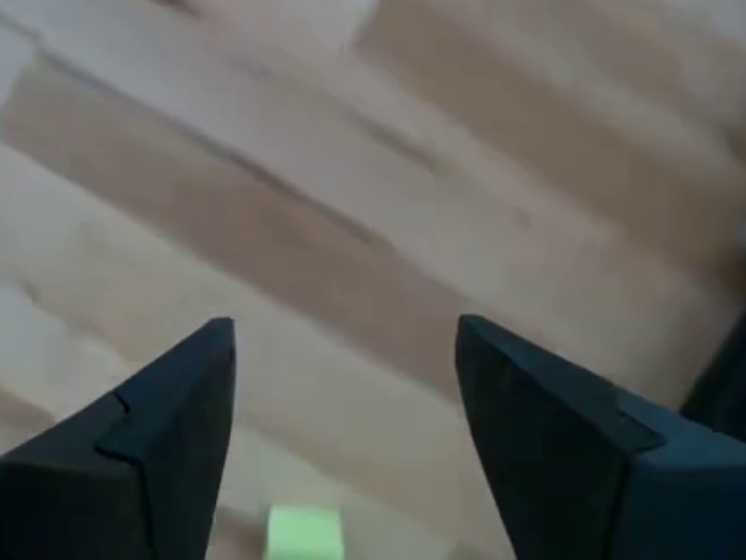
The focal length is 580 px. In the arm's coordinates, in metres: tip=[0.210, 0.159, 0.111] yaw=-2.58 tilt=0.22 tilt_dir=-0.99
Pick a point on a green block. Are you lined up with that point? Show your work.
Green block: at (305, 527)
Going straight down, the gripper lands at: (325, 246)
Gap right in the image: about -0.007 m
Gap up in the image: about -0.116 m
Image right, in the arm's axes = (cos(yaw), sin(yaw)) = (cos(-2.58), sin(-2.58)) = (-0.846, -0.533)
Image up, in the arm's axes = (-sin(yaw), cos(yaw)) = (0.533, -0.846)
Move = gap right * image right + gap up * image up = -0.007 * (-0.846, -0.533) + (-0.116) * (0.533, -0.846) = (-0.056, 0.102) m
New position = tip + move = (0.210, 0.159) + (-0.056, 0.102) = (0.154, 0.261) m
Distance to move = sqrt((-0.056)^2 + 0.102^2) = 0.116 m
Lined up (within 0.02 m)? 0.116 >= 0.02, so no
